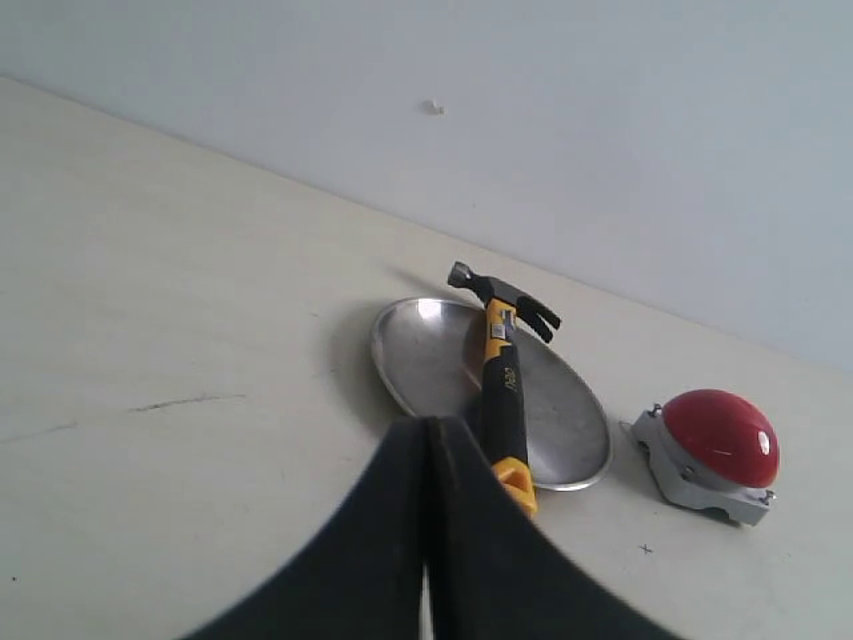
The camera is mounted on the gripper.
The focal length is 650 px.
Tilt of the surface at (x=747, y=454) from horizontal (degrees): 46
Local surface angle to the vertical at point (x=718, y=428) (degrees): 51
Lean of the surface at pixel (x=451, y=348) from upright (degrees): 83
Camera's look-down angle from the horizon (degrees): 29
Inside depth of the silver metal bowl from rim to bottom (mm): 14
